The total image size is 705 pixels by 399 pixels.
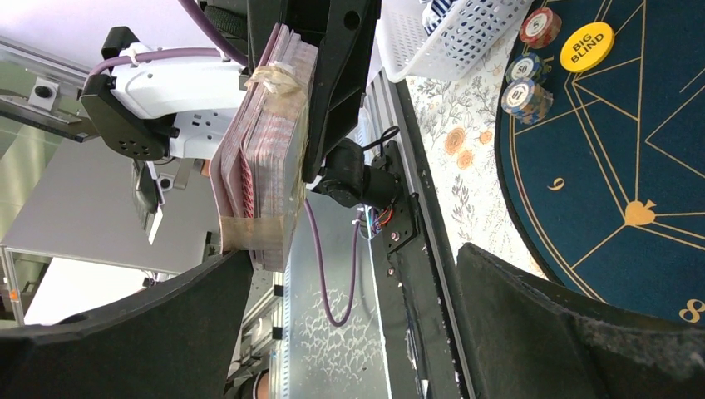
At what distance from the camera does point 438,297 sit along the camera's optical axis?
0.46 metres

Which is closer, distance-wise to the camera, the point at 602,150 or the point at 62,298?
the point at 602,150

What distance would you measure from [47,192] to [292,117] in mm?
2545

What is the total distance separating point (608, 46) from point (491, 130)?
145 millimetres

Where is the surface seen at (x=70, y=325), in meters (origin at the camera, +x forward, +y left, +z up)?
(0.063, 0.051, -0.022)

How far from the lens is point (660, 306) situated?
0.864 ft

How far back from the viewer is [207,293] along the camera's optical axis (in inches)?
4.07

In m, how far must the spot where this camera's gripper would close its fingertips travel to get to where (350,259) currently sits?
0.53

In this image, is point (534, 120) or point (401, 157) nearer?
point (534, 120)

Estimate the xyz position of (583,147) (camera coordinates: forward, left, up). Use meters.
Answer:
(0.345, -0.220, 0.054)

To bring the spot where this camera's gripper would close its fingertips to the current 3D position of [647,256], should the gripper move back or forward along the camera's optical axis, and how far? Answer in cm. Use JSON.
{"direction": "forward", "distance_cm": 12.9}

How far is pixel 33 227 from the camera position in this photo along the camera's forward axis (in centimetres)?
193.7

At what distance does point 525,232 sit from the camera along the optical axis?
37.5 cm

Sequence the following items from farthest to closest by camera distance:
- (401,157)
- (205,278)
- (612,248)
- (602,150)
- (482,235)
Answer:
(401,157)
(482,235)
(602,150)
(612,248)
(205,278)

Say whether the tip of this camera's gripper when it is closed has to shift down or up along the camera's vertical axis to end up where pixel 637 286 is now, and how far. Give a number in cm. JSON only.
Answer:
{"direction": "down", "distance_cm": 4.7}

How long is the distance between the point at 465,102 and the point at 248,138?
1.510 ft

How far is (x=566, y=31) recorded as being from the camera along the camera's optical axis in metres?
0.39

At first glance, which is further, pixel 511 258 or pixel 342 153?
pixel 342 153

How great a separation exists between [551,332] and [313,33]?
18.0cm

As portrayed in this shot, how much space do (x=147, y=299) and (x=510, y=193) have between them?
1.275ft

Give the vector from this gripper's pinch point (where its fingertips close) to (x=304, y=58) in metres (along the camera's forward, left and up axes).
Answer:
(0.008, 0.022, 0.082)

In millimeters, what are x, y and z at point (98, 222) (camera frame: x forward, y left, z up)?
(2054, 1485, -108)

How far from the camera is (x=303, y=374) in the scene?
2.319 ft

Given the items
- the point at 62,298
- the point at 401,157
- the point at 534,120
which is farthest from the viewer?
the point at 62,298

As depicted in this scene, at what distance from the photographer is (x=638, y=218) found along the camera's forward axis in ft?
0.95

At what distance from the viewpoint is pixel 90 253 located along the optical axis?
199.8 cm

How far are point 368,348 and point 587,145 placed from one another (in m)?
0.41
